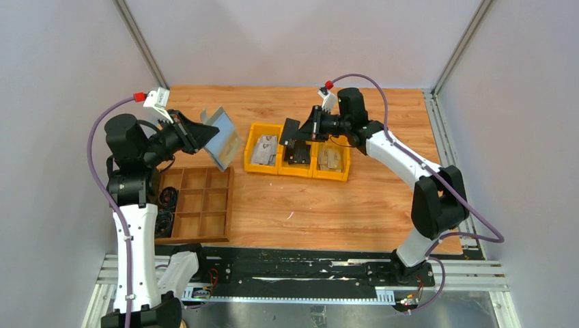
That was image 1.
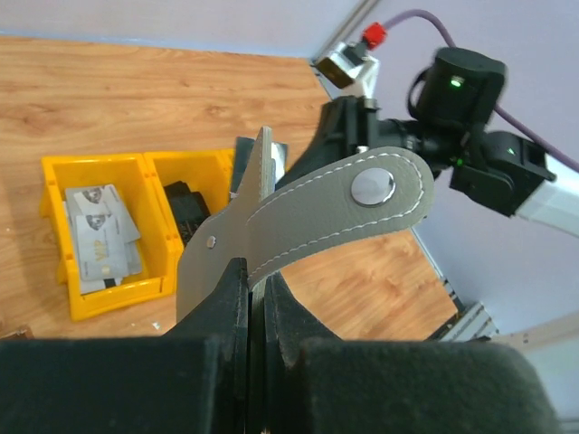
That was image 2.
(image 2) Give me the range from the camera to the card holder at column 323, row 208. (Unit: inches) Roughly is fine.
Around 4 in.
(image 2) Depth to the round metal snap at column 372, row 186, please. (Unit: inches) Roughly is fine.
Around 4 in.
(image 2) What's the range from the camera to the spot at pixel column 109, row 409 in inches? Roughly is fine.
Around 1 in.
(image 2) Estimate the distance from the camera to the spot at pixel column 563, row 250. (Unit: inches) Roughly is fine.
Around 32 in.
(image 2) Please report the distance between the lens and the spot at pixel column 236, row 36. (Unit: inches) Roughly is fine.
Around 32 in.
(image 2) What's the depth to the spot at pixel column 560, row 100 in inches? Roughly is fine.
Around 30 in.
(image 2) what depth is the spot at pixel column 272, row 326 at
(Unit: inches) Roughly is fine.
Around 3 in.
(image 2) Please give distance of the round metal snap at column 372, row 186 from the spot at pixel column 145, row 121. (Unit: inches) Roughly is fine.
Around 24 in.
